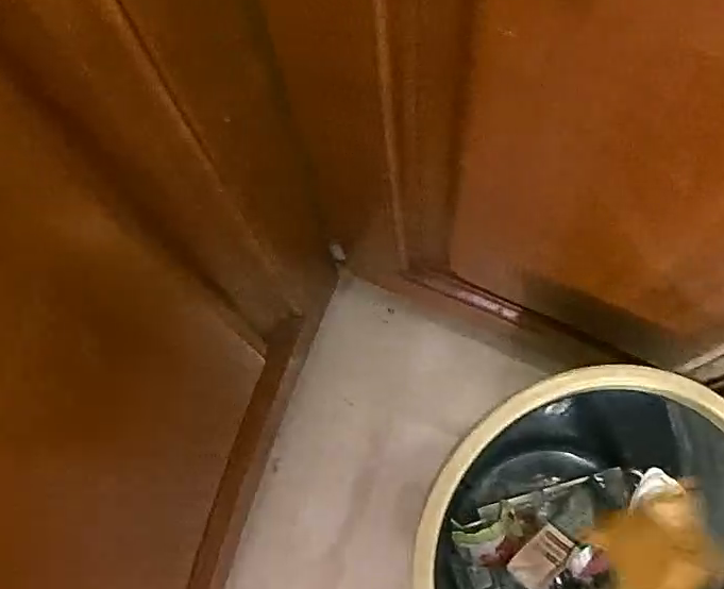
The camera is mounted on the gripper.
1. Is the spot at pixel [572, 302] nearer to the camera than the spot at pixel [615, 385], or the other way round?
a: the spot at pixel [615, 385]
b: the spot at pixel [572, 302]
a
2. Tell me how far into the scene the spot at pixel [669, 351] sits, measured from the camera.
a: 33.6 inches
b: 23.4 inches
c: 16.3 inches
c
3. How far back from the lens is the spot at pixel [89, 45]?
a: 3.8 inches
b: 7.1 inches
b
4. How far back from the spot at pixel [579, 101] is the spot at pixel [645, 487] along the optical axis?
a: 8.6 inches
b: 15.6 inches
a
5. Tell me the distance from the camera to the spot at pixel [694, 202].
a: 9.8 inches
b: 14.2 inches
a
